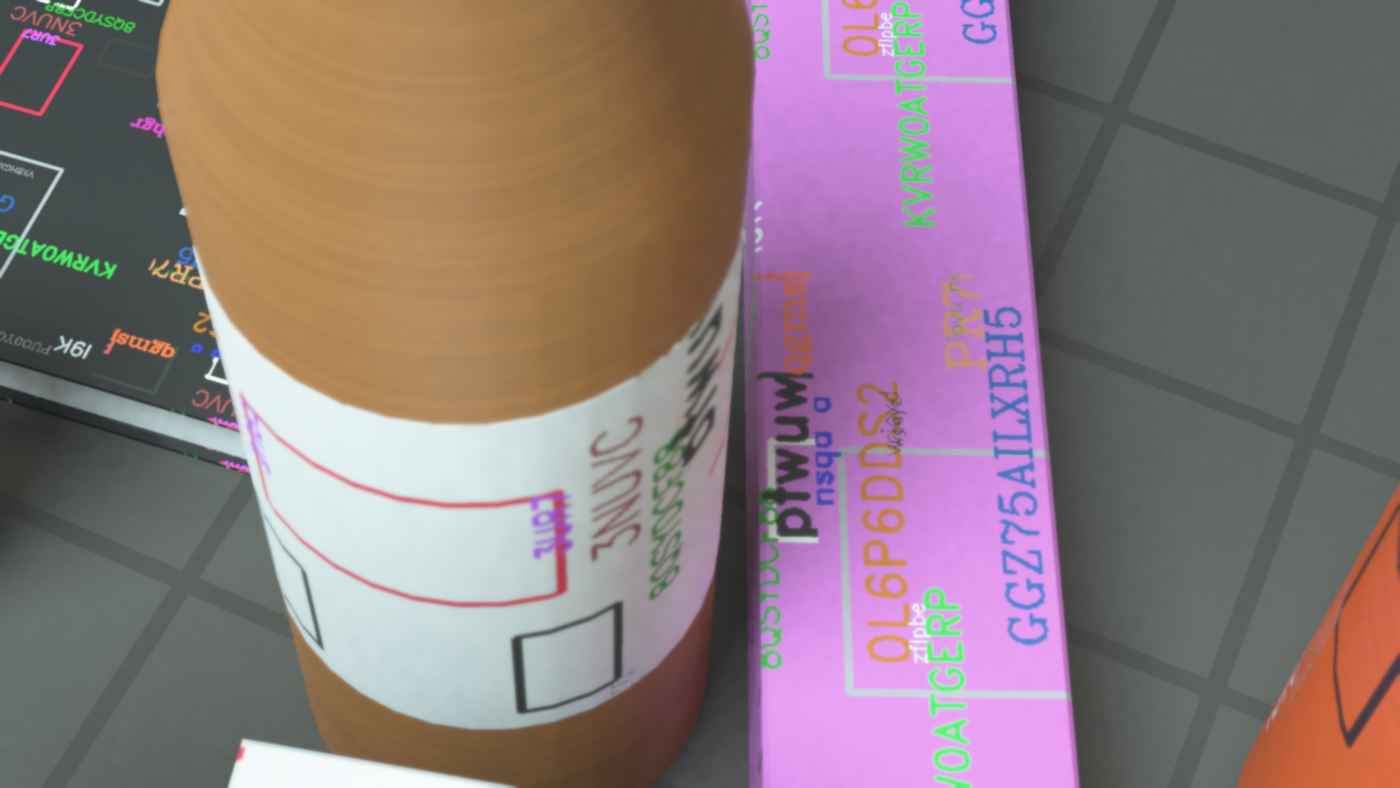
Range to point 1040,562?
a) 52.4 inches b) 26.0 inches c) 105.5 inches d) 12.9 inches
d
What's the range from the camera to point 17,256?
a) 50.5 inches b) 8.0 inches c) 14.7 inches d) 27.3 inches
c
Would you say point 864,451 or point 167,120 is farther from the camera?
a) point 167,120 b) point 864,451
b
